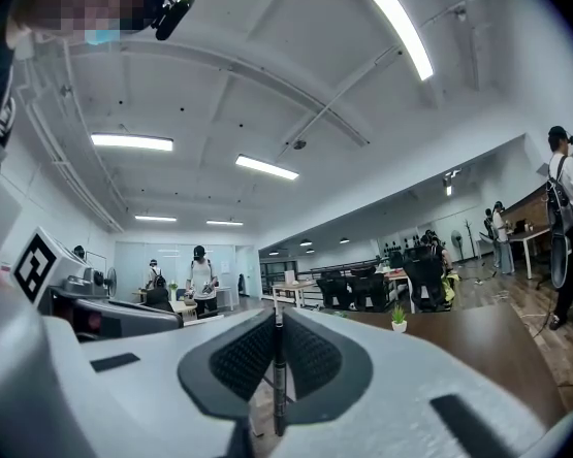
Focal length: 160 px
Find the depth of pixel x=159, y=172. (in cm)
Approximately 324.3 cm.
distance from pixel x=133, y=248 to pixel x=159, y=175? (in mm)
Approximately 2932 mm.
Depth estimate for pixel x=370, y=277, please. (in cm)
Approximately 197.1 cm.
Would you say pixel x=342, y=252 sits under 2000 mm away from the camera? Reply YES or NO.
NO.
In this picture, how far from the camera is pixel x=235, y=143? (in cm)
Approximately 295.3 cm.
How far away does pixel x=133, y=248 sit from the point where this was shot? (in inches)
Approximately 158.3 in.
